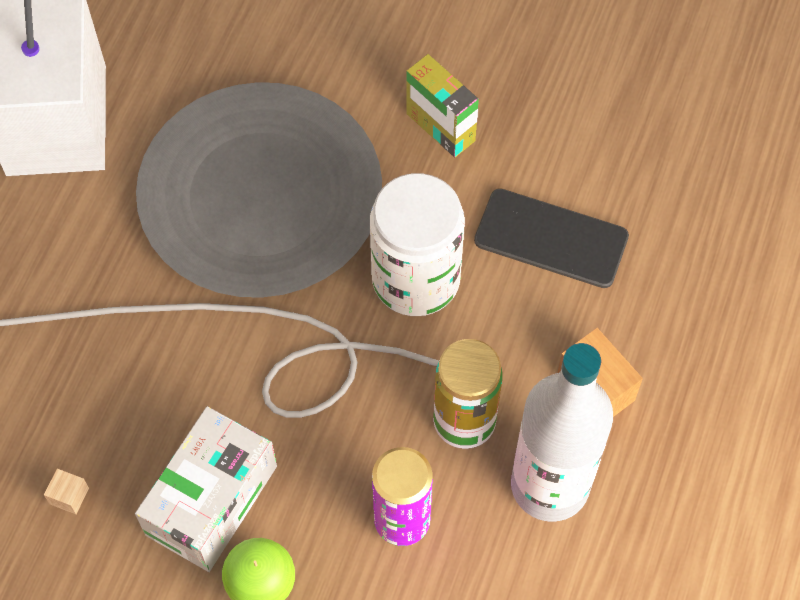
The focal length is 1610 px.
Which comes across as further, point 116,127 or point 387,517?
point 116,127

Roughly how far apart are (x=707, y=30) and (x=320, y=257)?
507mm

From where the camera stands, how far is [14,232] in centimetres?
166.4

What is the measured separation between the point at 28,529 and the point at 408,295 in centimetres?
42.6

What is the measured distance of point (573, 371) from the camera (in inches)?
50.03

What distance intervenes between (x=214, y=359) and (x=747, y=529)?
1.783 ft

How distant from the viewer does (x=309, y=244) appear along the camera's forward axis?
1.650 metres

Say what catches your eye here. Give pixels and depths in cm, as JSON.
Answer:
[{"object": "plate", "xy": [258, 189], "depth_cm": 168.0}, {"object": "can", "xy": [402, 496], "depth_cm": 140.1}]

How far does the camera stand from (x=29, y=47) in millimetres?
1592

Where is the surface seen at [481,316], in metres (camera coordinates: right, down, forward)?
(0.082, 0.017, 1.622)

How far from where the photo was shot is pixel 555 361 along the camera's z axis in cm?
160.1

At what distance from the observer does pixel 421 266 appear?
1.516 meters

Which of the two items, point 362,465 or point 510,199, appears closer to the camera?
point 362,465

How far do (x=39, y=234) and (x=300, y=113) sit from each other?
301 mm

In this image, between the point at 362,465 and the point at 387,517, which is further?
the point at 362,465

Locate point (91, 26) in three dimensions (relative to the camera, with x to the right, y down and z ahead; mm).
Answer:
(-319, -283, 1664)

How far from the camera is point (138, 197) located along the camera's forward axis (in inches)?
65.33

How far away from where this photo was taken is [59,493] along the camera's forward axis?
4.966 ft
